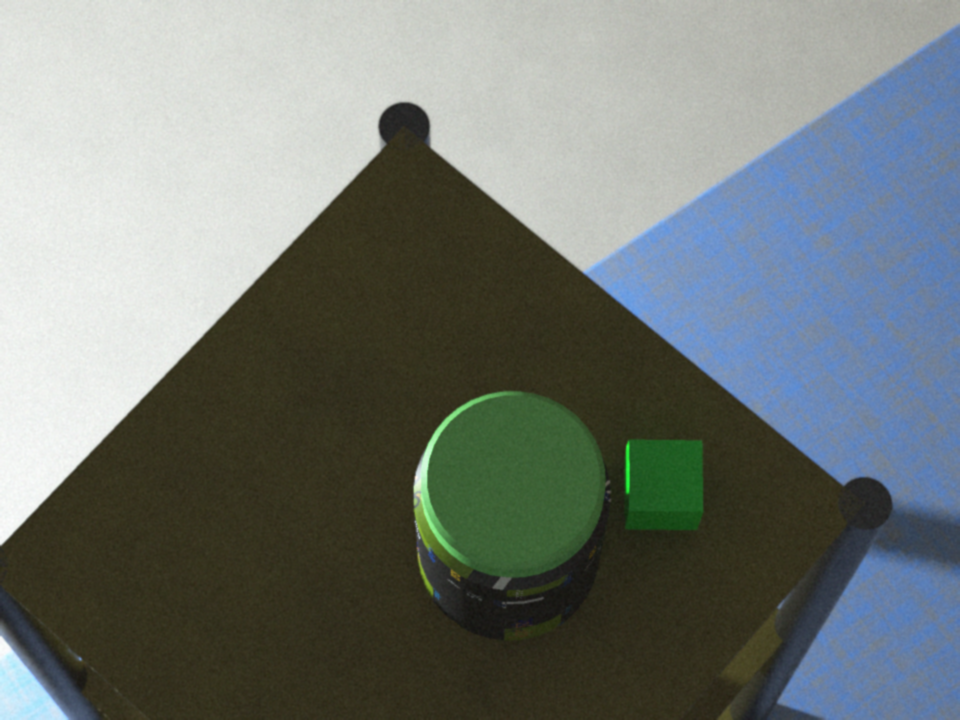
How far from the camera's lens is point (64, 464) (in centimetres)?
207.0

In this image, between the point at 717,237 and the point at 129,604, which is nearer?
the point at 129,604

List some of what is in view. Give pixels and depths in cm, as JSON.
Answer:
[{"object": "jar", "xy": [511, 515], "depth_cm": 85.4}]

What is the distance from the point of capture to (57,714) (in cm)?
137.1

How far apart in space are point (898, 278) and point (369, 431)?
1.810ft

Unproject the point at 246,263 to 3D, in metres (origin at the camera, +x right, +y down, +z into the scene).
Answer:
(-0.189, -0.078, 2.123)

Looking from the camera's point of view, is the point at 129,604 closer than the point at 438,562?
No

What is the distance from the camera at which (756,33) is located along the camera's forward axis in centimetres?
218.8

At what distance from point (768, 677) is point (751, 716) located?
98 mm

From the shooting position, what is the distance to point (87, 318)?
6.915 feet

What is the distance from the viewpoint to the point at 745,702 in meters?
1.309

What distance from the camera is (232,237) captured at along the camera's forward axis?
2.130 m

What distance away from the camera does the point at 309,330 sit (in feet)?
3.234

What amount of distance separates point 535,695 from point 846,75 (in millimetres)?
1315

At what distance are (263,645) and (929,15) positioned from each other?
1.383 m

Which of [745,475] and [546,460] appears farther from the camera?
[745,475]

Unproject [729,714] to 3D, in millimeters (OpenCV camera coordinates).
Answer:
(130, 184, 1363)

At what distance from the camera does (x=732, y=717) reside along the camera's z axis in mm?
1360
